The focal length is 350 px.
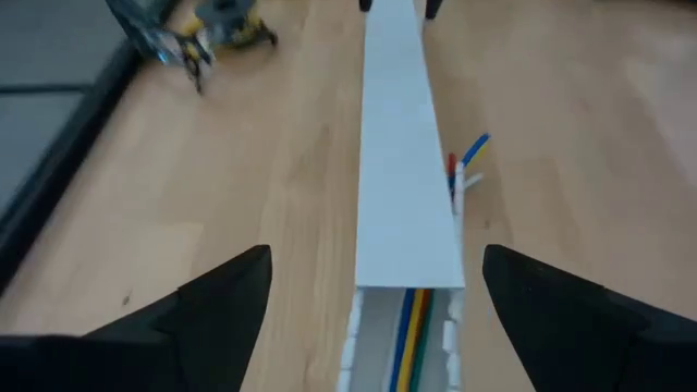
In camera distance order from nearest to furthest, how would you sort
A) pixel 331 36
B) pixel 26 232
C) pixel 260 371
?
pixel 260 371 → pixel 26 232 → pixel 331 36

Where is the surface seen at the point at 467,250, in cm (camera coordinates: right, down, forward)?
(7.6, 3.3, 22.8)

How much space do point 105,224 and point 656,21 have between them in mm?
529

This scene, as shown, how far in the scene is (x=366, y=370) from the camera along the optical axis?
0.188 m

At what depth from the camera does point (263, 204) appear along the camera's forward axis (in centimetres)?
26.0

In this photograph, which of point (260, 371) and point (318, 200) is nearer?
point (260, 371)

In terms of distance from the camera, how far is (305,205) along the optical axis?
256mm

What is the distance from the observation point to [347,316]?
21.0 centimetres

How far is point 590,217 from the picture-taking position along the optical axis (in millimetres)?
234

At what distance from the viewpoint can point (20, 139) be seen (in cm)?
142.5

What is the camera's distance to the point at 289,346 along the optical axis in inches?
7.99

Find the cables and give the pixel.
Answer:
[411, 340]

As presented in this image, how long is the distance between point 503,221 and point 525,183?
3.8cm

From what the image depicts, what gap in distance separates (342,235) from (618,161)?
0.209 m

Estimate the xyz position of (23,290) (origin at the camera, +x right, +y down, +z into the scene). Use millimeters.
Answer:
(-221, 61, 236)

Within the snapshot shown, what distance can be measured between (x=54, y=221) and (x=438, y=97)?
1.061ft

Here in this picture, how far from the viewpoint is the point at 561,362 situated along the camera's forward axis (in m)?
0.075

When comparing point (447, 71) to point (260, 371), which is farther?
point (447, 71)
